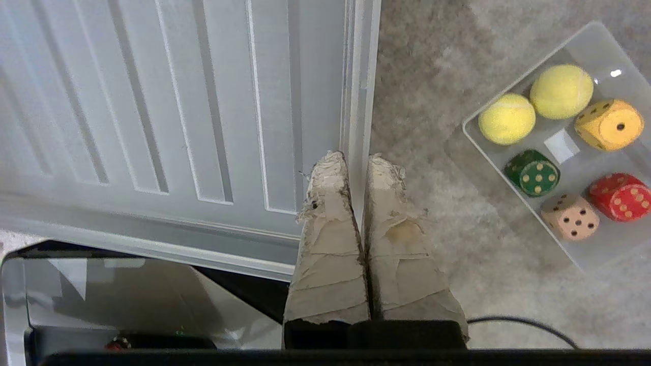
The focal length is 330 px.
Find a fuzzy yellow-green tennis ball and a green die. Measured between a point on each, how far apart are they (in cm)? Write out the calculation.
Fuzzy yellow-green tennis ball: at (563, 88), depth ~ 38.3 cm
Green die: at (532, 172), depth ~ 42.0 cm
Gap across the image ~ 9.9 cm
Depth gap = 42.0 - 38.3 = 3.7 cm
Total distance = sqrt(gap across the image**2 + depth gap**2) = sqrt(9.9**2 + 3.7**2) = 10.6 cm
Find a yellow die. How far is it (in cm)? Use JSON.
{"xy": [609, 125], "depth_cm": 39.2}
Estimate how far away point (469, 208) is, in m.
0.499
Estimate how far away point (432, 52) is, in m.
0.456
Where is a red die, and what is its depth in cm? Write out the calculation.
Position in the image: (620, 194)
Edges: (619, 173), (619, 221)
Span in pixels = 221 - 173 = 48 px
True span ~ 6.4 cm
Depth = focal length * true span / span in pixels = 330 * 6.4 / 48 = 44.0 cm
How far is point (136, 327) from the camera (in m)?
0.368
